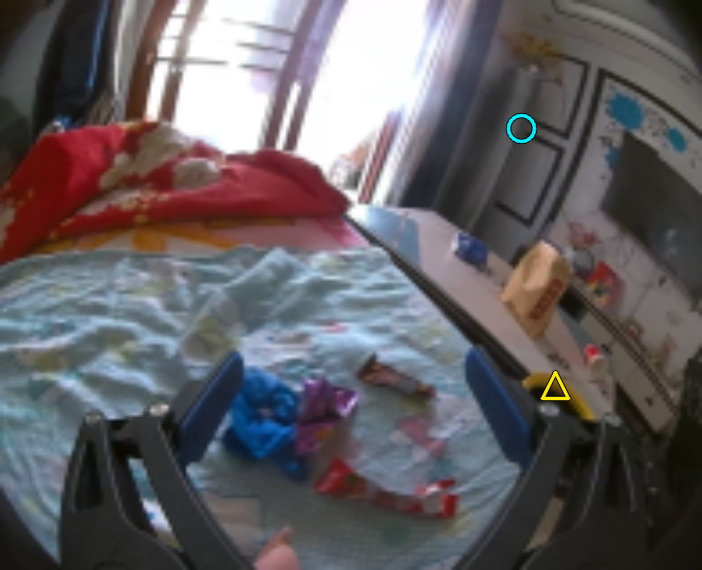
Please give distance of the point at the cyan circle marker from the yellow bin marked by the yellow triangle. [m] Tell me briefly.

approx 2.173 m

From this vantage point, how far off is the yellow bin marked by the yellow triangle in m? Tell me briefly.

It's about 0.410 m away.

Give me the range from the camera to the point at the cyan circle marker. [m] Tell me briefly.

Looks like 1.630 m.

